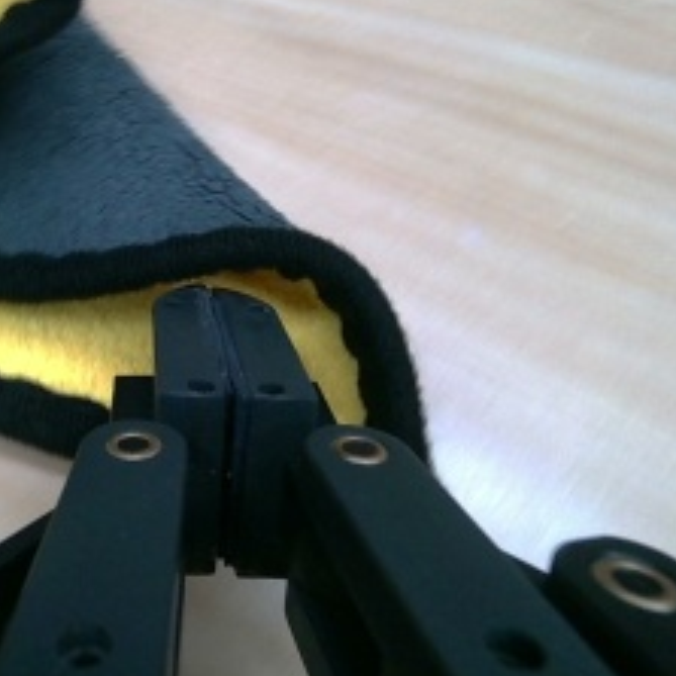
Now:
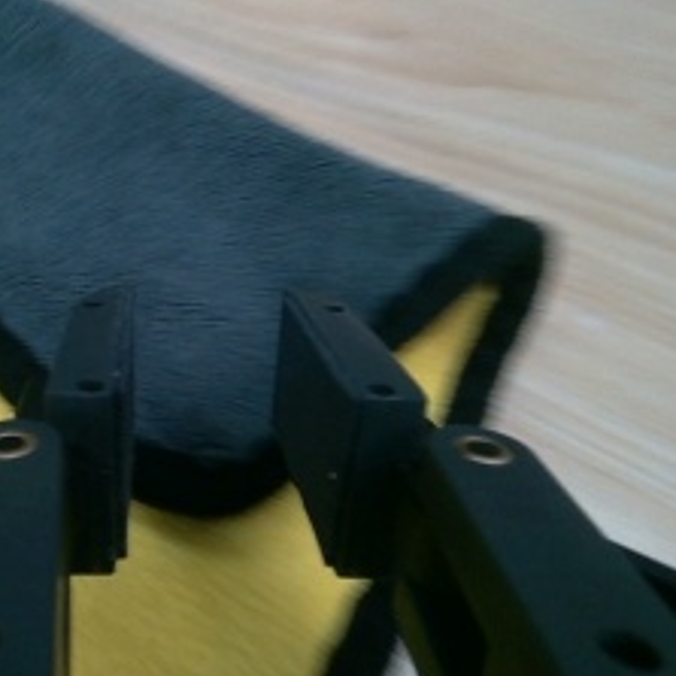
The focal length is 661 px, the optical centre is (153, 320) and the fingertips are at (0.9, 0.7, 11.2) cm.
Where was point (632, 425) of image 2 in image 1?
[515, 350]
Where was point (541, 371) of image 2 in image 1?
[416, 295]
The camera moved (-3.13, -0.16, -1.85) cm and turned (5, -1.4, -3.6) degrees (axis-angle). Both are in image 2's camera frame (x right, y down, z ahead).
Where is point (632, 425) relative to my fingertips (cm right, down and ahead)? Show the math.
Match in image 1: (515, 350)
Lens distortion: small
Without the rotation = (515, 350) rotated by (-5, 1.4, 3.6) degrees = (535, 433)
Disparity in x = 535 - 632 = -97 px
Pixels from centre = 535 - 153 = 382 px
Depth = (focal length × move right - pixels from centre × move ahead) / disparity = (661 × (-3.13) - 382 × (-1.85)) / (-97) = (-2068.93 - (-706.7)) / (-97) = -1362.23 / (-97) = 14.0 cm
Right of the camera = (x - centre x) × depth / focal length = (632 - 153) × 14.0 / 661 = 10.1 cm
Down from the camera = (y - centre y) × depth / focal length = (425 - 320) × 14.0 / 661 = 2.2 cm
From the fingertips = (right, down, depth) - fingertips = (10.1, 2.2, 14.0) - (0.9, 0.7, 11.2) = (9.2, 1.5, 2.8) cm
Between the fingers? no
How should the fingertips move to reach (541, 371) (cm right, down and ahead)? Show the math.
Match in image 1: (416, 295)
Lens distortion: small
Without the rotation = (416, 295) rotated by (-5, 1.4, 3.6) degrees = (435, 370)
Disparity in x = 435 - 541 = -106 px
Pixels from centre = 435 - 153 = 282 px
Depth = (focal length × move right - pixels from centre × move ahead) / disparity = (661 × (-3.13) - 282 × (-1.85)) / (-106) = (-2068.93 - (-521.7)) / (-106) = -1547.23 / (-106) = 14.6 cm
Right of the camera = (x - centre x) × depth / focal length = (541 - 153) × 14.6 / 661 = 8.6 cm
Down from the camera = (y - centre y) × depth / focal length = (371 - 320) × 14.6 / 661 = 1.1 cm
From the fingertips = (right, down, depth) - fingertips = (8.6, 1.1, 14.6) - (0.9, 0.7, 11.2) = (7.7, 0.4, 3.4) cm
Between the fingers? no
